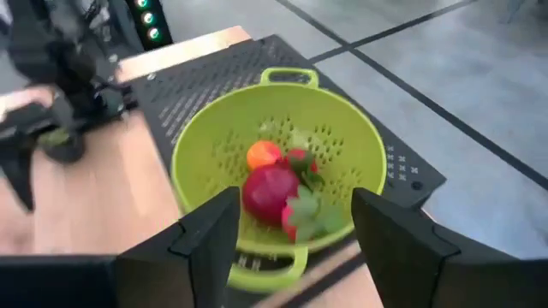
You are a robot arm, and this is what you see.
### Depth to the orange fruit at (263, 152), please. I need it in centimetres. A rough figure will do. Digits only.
24

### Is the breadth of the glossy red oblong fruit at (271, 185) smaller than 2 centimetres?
No.

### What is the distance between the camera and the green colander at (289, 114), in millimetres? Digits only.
262

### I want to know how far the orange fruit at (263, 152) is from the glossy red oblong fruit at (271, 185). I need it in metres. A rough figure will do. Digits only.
0.04

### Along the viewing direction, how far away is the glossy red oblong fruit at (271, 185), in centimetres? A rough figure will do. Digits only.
21

